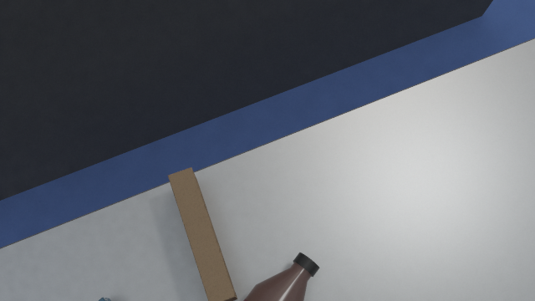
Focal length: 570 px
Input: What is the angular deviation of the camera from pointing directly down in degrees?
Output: 17°
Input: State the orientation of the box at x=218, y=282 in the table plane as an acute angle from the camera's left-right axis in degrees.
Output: 70°
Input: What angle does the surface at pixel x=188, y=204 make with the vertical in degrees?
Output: 90°
